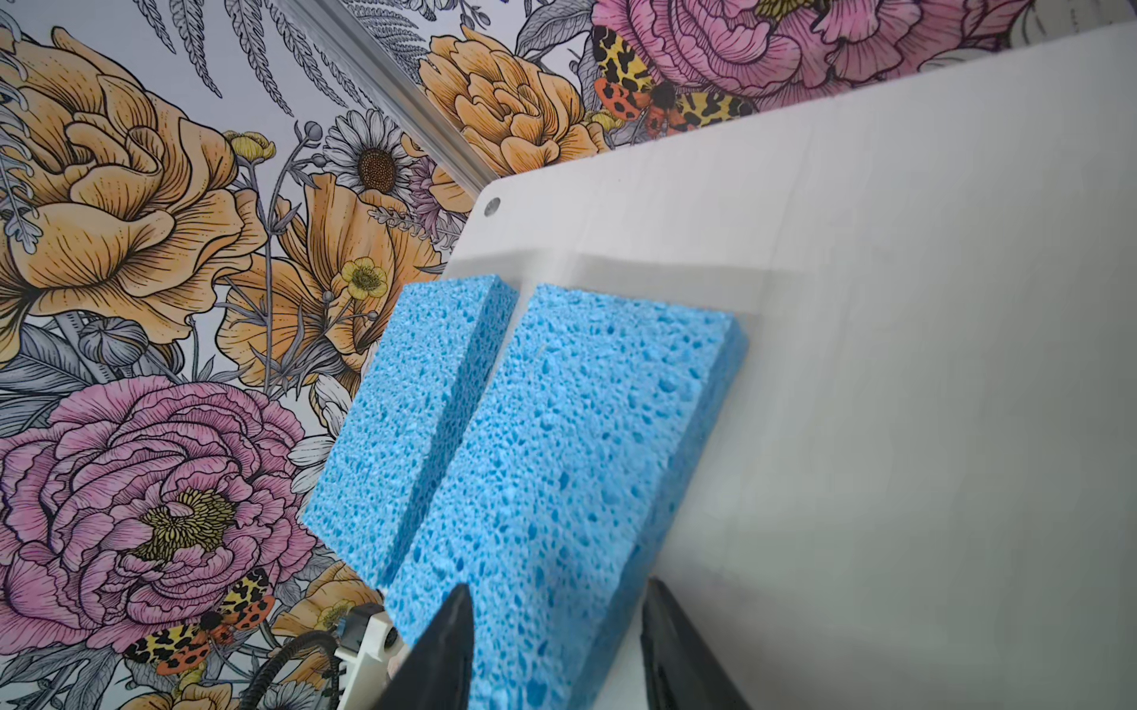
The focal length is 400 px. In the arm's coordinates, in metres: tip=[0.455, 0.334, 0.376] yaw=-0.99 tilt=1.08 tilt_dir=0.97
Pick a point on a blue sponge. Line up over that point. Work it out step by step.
Blue sponge: at (551, 513)
Spot straight below the gripper: (568, 598)
Gap right in the picture ≈ -0.006 m
Gap up in the picture ≈ 0.018 m
Picture right, in the arm's axes = (cos(yaw), sin(yaw)) = (cos(-0.99), sin(-0.99)) = (0.549, -0.836)
Picture up, in the arm's axes = (-sin(yaw), cos(yaw)) = (0.836, 0.549)
Move = gap right × picture right + gap up × picture up = -0.006 × (0.549, -0.836) + 0.018 × (0.836, 0.549) = (0.012, 0.015) m
New position = tip + move = (0.455, 0.334) + (0.012, 0.015) = (0.467, 0.349) m
Length of the move = √(0.012² + 0.015²) = 0.019 m
Already lined up (within 0.02 m)? 0.019 < 0.02, so yes
